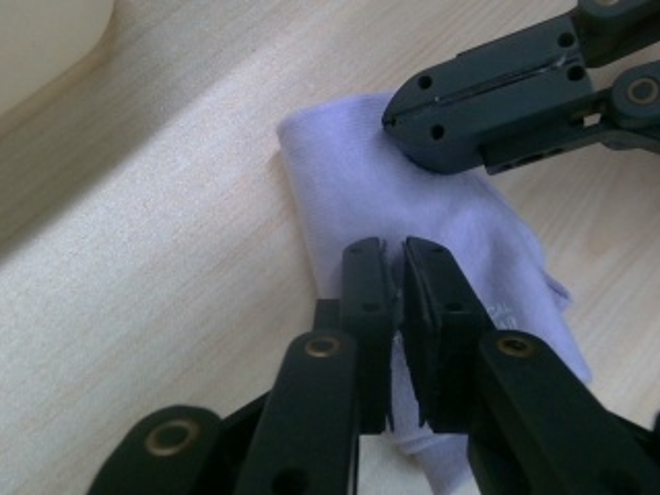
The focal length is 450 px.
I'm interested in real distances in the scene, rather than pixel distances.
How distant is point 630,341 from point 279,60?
0.147 metres

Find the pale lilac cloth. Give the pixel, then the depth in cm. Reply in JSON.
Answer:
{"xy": [397, 201], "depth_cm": 9.3}

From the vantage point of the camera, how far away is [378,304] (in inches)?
2.83

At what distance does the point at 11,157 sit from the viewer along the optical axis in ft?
0.349

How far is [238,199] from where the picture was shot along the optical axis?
0.392ft

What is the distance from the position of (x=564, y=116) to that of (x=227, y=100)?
83 mm

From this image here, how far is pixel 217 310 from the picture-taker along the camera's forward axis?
115mm

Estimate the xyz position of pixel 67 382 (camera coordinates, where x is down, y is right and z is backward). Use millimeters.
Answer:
(31, -61, -105)

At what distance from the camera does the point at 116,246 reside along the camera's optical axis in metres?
0.111

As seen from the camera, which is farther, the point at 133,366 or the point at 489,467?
the point at 133,366

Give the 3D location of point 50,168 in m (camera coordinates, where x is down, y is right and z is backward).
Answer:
(-0.019, -0.067, -0.108)

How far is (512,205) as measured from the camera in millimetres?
141

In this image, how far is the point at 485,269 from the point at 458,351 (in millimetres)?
37

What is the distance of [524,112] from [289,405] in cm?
6.6

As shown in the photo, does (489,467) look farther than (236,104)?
No

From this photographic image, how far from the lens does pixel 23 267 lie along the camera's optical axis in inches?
4.14

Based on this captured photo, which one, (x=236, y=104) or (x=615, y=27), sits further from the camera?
(x=236, y=104)

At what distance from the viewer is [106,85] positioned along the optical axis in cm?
11.3
